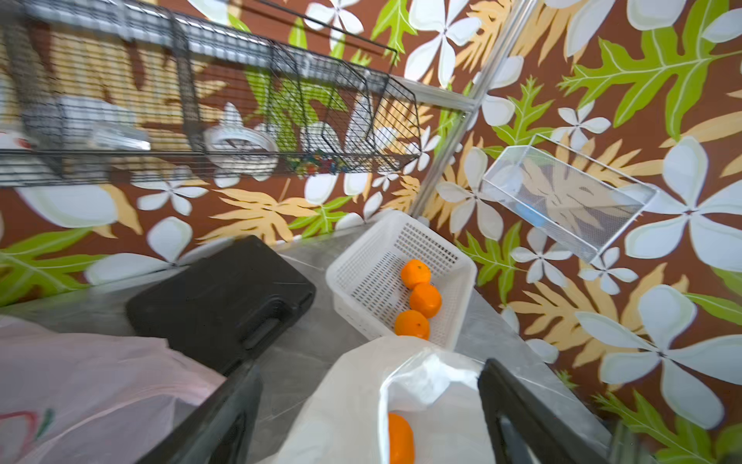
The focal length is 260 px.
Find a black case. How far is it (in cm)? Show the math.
Pixel: (220, 310)
Endpoints: (197, 262), (255, 358)
Apparent size = sqrt((255 - 197)^2 + (358 - 262)^2) = 112 px
Physical size ≈ 18.6 cm
Depth = focal length * physical size / apparent size = 260 * 18.6 / 112 = 43.2 cm
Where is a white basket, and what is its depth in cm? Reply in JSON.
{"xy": [364, 282], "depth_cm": 63.2}
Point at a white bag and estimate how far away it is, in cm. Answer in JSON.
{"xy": [94, 393], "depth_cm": 24.6}
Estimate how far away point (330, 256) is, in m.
0.678
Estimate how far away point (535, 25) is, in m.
0.620
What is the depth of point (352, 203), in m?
0.738
